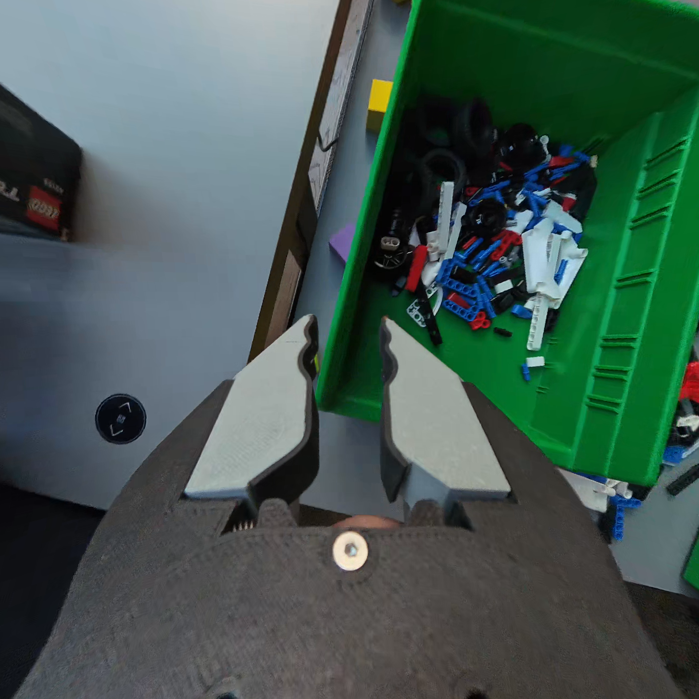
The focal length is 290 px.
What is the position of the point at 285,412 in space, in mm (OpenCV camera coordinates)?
(-18, 18, 82)

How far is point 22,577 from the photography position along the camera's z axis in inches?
7.08

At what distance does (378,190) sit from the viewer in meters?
0.198

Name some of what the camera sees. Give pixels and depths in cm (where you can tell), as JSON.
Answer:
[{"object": "purple cube", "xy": [342, 240], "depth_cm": 24.9}, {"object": "yellow cube", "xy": [379, 99]}]

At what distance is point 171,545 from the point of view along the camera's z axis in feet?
0.177

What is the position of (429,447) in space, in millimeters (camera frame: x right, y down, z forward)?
(20, 24, 73)

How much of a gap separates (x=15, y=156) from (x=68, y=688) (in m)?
0.255

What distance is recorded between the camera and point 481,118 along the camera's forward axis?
245 millimetres

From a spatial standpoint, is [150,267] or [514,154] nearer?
[150,267]

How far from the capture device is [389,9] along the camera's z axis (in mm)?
270

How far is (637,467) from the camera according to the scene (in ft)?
0.606

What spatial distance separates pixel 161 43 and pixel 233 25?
52 mm

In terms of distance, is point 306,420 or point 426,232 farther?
point 426,232

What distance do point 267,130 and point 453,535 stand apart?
0.256m

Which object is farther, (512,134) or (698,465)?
(698,465)

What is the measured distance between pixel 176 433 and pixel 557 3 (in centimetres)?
31.0

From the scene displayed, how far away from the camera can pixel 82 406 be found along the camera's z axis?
20.6 cm

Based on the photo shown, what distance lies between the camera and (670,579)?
28.3 cm
